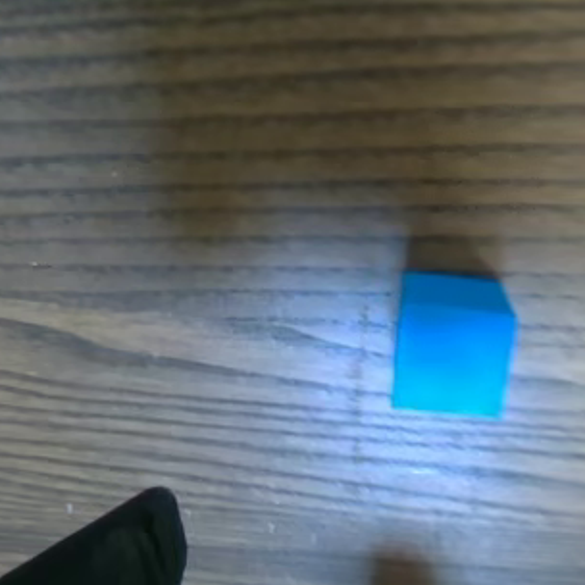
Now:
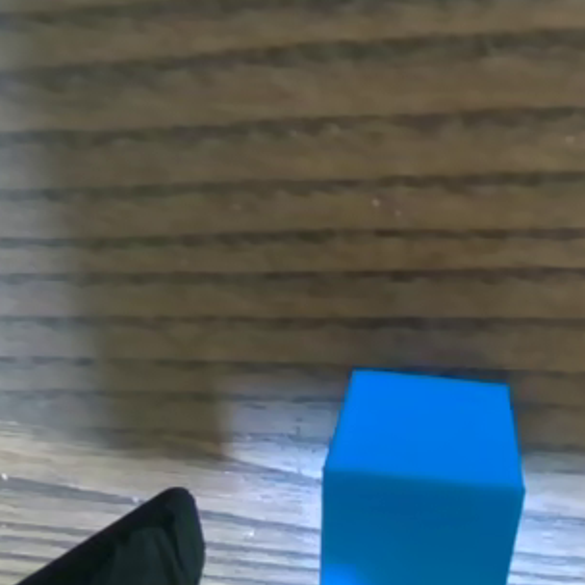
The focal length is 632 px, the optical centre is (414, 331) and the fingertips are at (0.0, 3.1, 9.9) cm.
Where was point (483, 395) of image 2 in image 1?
[486, 287]
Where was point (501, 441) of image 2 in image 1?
[501, 301]
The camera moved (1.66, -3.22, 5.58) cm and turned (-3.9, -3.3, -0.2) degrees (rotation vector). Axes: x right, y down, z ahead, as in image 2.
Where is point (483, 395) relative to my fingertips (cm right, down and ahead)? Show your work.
Same point in image 1: (486, 287)
Lens distortion: small
With the camera's turn undone = (486, 287) rotated by (3.9, 3.3, 0.2) degrees = (524, 243)
Disparity in y = 243 - 395 = -152 px
Pixels from centre = 243 - 331 = -88 px
Depth = (focal length * move down - pixels from centre * move ahead) / disparity = (632 * (-3.22) - (-88) * 5.58) / (-152) = (-2035.04 - (-491.04)) / (-152) = -1544 / (-152) = 10.2 cm
Right of the camera = (x - centre x) * depth / focal length = (483 - 414) * 10.2 / 632 = 1.1 cm
Down from the camera = (y - centre y) * depth / focal length = (395 - 331) * 10.2 / 632 = 1.0 cm
From the fingertips = (right, down, depth) - fingertips = (1.1, 1.0, 10.2) - (0.0, 3.1, 9.9) = (1.1, -2.1, 0.3) cm
Between the fingers? maybe
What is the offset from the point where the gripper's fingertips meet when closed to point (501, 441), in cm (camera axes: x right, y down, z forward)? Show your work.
Same point in image 1: (501, 301)
Lens distortion: small
With the camera's turn undone = (501, 301) rotated by (3.9, 3.3, 0.2) degrees = (539, 258)
Disparity in y = 258 - 441 = -183 px
Pixels from centre = 258 - 331 = -73 px
Depth = (focal length * move down - pixels from centre * move ahead) / disparity = (632 * (-3.22) - (-73) * 5.58) / (-183) = (-2035.04 - (-407.34)) / (-183) = -1627.7 / (-183) = 8.9 cm
Right of the camera = (x - centre x) * depth / focal length = (501 - 414) * 8.9 / 632 = 1.2 cm
Down from the camera = (y - centre y) * depth / focal length = (441 - 331) * 8.9 / 632 = 1.5 cm
From the fingertips = (right, down, depth) - fingertips = (1.2, 1.5, 8.9) - (0.0, 3.1, 9.9) = (1.2, -1.6, -1.0) cm
Between the fingers? no
